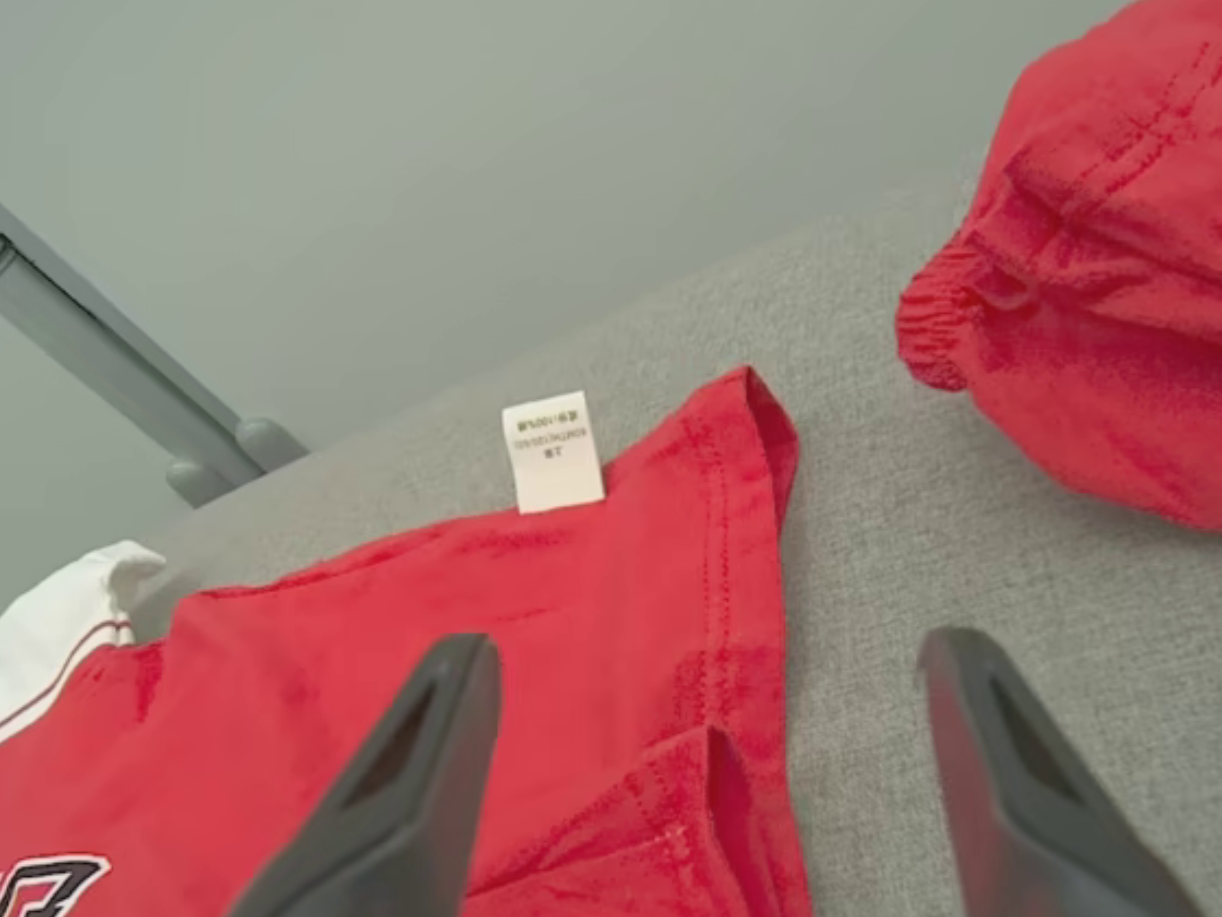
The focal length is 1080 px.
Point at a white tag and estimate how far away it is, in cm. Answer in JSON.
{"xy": [550, 424], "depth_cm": 29.5}
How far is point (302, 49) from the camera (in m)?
0.60
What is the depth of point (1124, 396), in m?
0.20
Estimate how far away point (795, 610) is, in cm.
24.1
